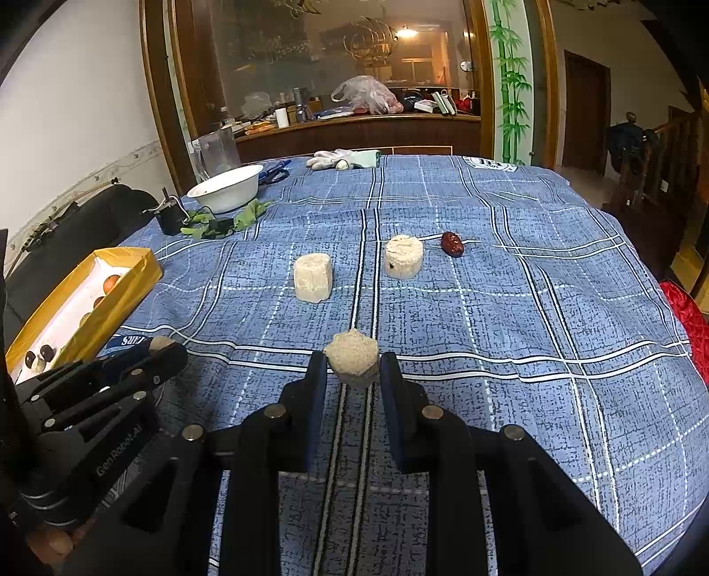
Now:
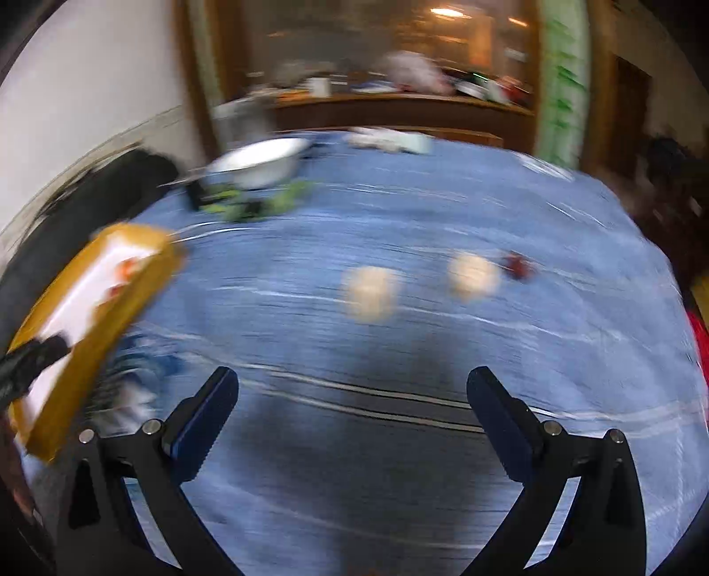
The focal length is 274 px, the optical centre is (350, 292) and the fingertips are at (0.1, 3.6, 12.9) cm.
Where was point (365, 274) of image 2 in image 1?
[307, 259]
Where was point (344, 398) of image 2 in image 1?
[291, 360]
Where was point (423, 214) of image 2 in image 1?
[365, 214]
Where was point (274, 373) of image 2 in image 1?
[232, 347]
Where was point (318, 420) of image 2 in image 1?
[268, 379]
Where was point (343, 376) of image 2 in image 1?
[290, 344]
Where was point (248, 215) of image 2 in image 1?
[216, 233]
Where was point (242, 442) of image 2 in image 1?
[205, 402]
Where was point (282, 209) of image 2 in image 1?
[245, 225]
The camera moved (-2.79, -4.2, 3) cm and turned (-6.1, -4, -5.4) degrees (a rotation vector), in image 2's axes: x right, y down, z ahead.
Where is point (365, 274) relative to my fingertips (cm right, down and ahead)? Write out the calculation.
In image 1: (307, 259)
Lens distortion: small
Corrected for the turn = (307, 259) rotated by (6.1, 4, 5.4) degrees = (330, 226)
Shift in y = 226 - 274 = -48 px
Pixels from centre = 226 - 292 = -66 px
Depth = (focal length * move down - pixels from centre * move ahead) / shift = (274 * (-4.2) - (-66) * 3) / (-48) = (-1150.8 - (-198)) / (-48) = -952.8 / (-48) = 19.8 cm
Right of the camera = (x - centre x) * depth / focal length = (365 - 350) * 19.8 / 274 = 1.1 cm
Down from the camera = (y - centre y) * depth / focal length = (274 - 292) * 19.8 / 274 = -1.3 cm
Offset = (right, down, depth) - fingertips = (1.1, -1.3, 19.8) - (0.1, 3.6, 12.9) = (1.0, -4.9, 6.9) cm
Would the fingertips close on that exact spot? no
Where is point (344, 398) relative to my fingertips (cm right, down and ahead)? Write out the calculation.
In image 1: (291, 360)
Lens distortion: small
Corrected for the turn = (291, 360) rotated by (6.1, 4, 5.4) degrees = (307, 324)
Shift in y = 324 - 398 = -74 px
Pixels from centre = 324 - 292 = 32 px
Depth = (focal length * move down - pixels from centre * move ahead) / shift = (274 * (-4.2) - 32 * 3) / (-74) = (-1150.8 - 96) / (-74) = -1246.8 / (-74) = 16.8 cm
Right of the camera ~ -0.4 cm
Down from the camera ~ 6.9 cm
Offset = (right, down, depth) - fingertips = (-0.4, 6.9, 16.8) - (0.1, 3.6, 12.9) = (-0.5, 3.3, 3.9) cm
Would the fingertips close on that exact spot? no
